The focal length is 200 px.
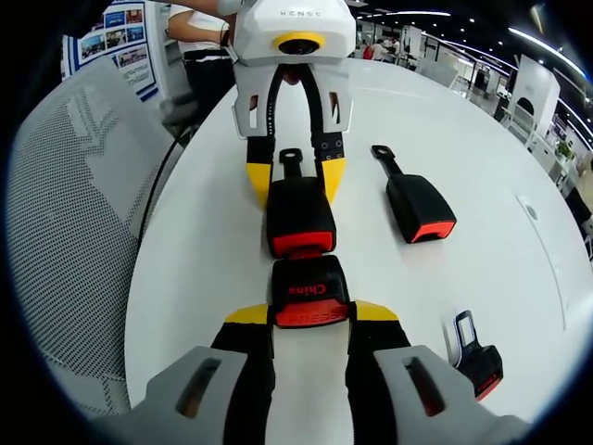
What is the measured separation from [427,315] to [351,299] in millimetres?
67

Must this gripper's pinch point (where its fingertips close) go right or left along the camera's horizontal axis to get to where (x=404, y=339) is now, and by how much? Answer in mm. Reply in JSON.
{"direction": "right", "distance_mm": 39}

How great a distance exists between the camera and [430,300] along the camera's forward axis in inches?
4.99

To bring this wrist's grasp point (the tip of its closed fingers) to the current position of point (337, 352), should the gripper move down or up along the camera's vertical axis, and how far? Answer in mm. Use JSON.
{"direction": "down", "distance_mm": 28}

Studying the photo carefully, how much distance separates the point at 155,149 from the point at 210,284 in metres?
0.242

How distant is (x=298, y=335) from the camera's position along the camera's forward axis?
0.386 feet

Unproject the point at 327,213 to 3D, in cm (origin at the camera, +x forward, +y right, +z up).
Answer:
(14.8, 1.8, 0.5)

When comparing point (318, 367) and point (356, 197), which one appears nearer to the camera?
point (318, 367)

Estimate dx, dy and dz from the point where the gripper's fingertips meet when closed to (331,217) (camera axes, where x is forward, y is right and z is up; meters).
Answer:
(0.021, 0.017, 0.064)

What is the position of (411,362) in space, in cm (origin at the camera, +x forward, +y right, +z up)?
(5.0, 4.0, -5.3)

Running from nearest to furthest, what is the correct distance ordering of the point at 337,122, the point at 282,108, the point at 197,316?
1. the point at 197,316
2. the point at 337,122
3. the point at 282,108

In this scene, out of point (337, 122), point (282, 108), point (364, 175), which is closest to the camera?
point (337, 122)

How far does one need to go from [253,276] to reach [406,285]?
0.403 feet

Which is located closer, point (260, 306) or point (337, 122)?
point (260, 306)

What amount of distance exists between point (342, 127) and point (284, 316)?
0.485 ft

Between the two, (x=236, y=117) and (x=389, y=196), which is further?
(x=389, y=196)

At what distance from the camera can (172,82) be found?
4.103ft

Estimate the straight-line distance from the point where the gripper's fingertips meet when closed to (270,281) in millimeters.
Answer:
38

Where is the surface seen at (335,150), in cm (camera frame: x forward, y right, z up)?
(15.8, 2.7, 5.9)

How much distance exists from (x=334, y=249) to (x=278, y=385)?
115 millimetres

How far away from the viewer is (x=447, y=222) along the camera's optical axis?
140 millimetres

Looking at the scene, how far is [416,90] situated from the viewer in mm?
503

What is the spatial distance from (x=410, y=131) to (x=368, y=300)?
313mm

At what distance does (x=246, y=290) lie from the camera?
13.8 centimetres

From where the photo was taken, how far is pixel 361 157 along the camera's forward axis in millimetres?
241

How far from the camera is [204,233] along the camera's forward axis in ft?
0.561

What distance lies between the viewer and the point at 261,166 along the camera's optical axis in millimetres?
154
